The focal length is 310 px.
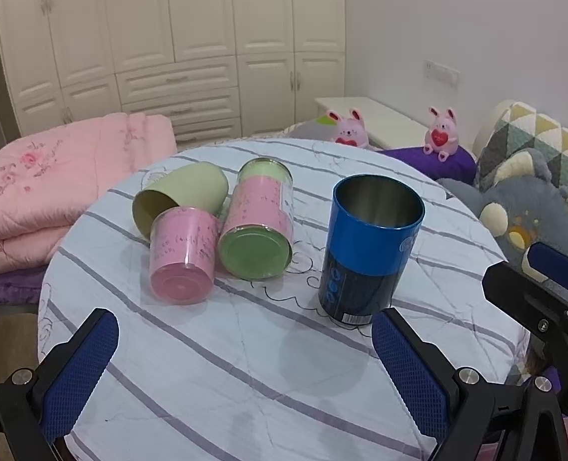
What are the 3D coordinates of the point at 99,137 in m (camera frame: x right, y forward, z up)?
(-0.762, 1.082, 0.391)

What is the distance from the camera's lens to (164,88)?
172.7 centimetres

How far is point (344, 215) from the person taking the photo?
0.631ft

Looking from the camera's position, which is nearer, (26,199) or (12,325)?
(12,325)

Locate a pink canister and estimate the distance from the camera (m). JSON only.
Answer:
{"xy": [183, 261], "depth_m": 0.235}

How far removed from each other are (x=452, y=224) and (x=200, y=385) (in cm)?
34.6

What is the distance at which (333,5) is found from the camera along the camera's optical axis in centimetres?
169.9

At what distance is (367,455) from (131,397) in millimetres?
172

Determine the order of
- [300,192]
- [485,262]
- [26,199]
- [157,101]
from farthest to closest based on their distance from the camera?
[157,101], [26,199], [300,192], [485,262]

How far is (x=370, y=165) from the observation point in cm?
48.2

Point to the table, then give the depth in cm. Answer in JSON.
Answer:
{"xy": [250, 418], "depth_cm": 18.1}

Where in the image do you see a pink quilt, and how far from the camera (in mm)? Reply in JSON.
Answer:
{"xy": [50, 189], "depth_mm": 724}

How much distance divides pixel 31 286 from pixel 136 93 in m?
1.437

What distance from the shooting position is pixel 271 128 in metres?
2.143

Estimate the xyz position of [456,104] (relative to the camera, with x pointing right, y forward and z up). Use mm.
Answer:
(808, 1167, 561)

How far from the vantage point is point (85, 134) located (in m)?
1.100

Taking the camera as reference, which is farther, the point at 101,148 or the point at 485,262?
the point at 101,148

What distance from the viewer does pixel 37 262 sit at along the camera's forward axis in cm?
70.8

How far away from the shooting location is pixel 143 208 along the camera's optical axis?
0.306 metres

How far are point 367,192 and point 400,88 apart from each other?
1607 millimetres

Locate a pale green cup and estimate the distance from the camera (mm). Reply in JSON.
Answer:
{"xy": [180, 196], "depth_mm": 285}
